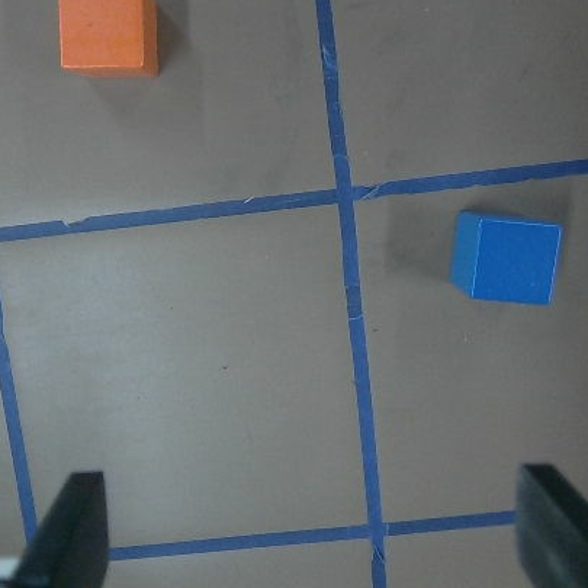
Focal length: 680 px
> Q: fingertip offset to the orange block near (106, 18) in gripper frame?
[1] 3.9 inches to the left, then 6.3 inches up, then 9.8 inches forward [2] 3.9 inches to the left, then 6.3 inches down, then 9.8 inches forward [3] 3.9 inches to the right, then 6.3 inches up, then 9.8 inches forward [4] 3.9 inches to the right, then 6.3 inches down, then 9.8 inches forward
1
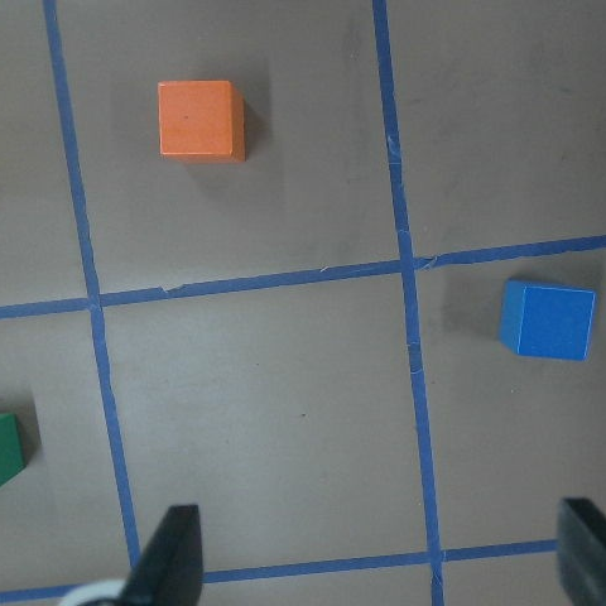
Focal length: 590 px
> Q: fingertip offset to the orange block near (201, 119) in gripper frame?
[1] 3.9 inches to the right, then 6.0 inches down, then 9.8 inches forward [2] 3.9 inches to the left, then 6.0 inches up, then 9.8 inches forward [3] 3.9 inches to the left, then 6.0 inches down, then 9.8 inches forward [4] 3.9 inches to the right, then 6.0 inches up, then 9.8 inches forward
2
